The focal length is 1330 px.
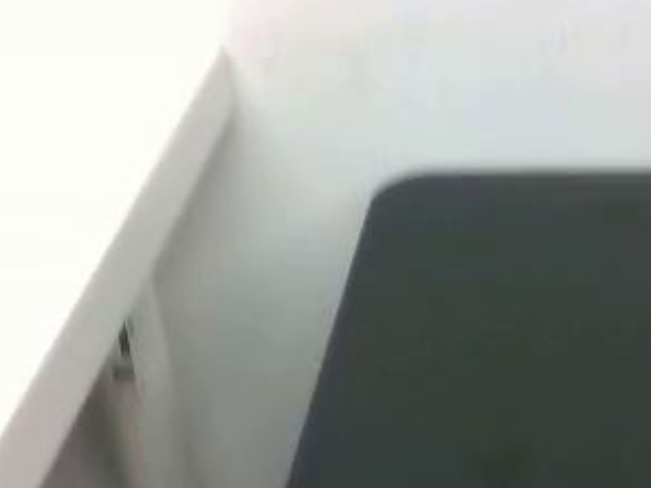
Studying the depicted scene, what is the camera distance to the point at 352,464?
0.510 m

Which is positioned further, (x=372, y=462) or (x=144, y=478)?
(x=144, y=478)

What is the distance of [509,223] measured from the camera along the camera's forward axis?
2.174 ft

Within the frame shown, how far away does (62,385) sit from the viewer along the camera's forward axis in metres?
0.493

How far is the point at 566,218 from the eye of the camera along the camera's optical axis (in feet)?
2.169

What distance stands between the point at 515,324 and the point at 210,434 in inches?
10.19

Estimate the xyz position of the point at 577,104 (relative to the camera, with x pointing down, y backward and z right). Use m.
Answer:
(-0.069, -0.655, 0.124)

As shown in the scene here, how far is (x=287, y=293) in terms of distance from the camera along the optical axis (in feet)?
2.391

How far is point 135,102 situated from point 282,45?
76mm

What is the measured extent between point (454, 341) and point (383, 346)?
3.1 cm

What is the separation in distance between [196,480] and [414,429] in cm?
30.0

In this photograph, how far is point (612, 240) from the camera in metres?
0.640

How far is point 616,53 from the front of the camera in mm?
640

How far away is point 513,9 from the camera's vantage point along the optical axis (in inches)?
24.96

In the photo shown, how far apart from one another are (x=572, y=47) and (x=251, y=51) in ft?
0.507

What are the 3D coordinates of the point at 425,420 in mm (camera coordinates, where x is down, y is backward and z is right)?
(71, -530, 40)

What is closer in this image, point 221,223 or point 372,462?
point 372,462

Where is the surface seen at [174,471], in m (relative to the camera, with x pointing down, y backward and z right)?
(0.128, -0.753, -0.084)

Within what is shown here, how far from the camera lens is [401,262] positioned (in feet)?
2.096

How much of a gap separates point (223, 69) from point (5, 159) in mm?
115

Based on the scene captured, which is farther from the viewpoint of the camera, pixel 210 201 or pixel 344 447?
pixel 210 201
